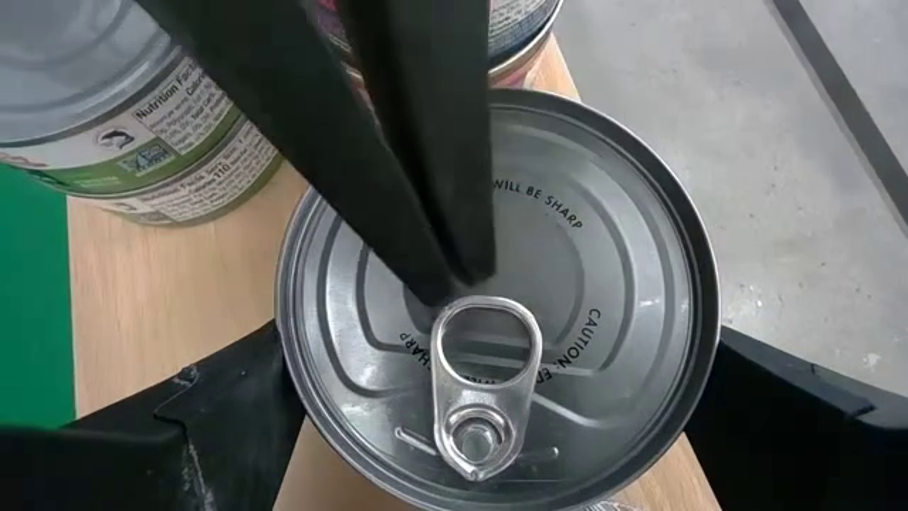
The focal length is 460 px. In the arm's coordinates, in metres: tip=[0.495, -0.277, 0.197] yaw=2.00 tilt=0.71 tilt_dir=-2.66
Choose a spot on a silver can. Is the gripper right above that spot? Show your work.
Silver can: pixel (596, 284)
Spot straight below the gripper: (498, 335)
Offset right in the picture ≈ 0.017 m
Offset up in the picture ≈ 0.004 m
Picture right, in the arm's axes = (cos(yaw), sin(yaw)) = (cos(2.00), sin(2.00)) = (-0.416, 0.909)
Picture up, in the arm's axes = (-sin(yaw), cos(yaw)) = (-0.909, -0.416)
Move = offset right · picture right + offset up · picture up = 0.017 · (-0.416, 0.909) + 0.004 · (-0.909, -0.416) = (-0.011, 0.014) m
New position = tip + move = (0.495, -0.277) + (-0.011, 0.014) = (0.484, -0.263) m
Length of the move = √((-0.011)² + 0.014²) = 0.018 m
Lined up (within 0.02 m)? 0.018 < 0.02, so yes
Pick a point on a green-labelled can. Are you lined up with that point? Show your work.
Green-labelled can: pixel (156, 128)
Spot straight below the gripper: (498, 335)
Offset right in the picture ≈ -0.089 m
Offset up in the picture ≈ 0.054 m
Picture right, in the arm's axes = (cos(yaw), sin(yaw)) = (cos(2.00), sin(2.00)) = (-0.416, 0.909)
Picture up, in the arm's axes = (-sin(yaw), cos(yaw)) = (-0.909, -0.416)
Move = offset right · picture right + offset up · picture up = -0.089 · (-0.416, 0.909) + 0.054 · (-0.909, -0.416) = (-0.012, -0.103) m
New position = tip + move = (0.495, -0.277) + (-0.012, -0.103) = (0.483, -0.380) m
Length of the move = √((-0.012)² + (-0.103)²) = 0.104 m
Lined up (within 0.02 m)? 0.104 ≥ 0.02, so no
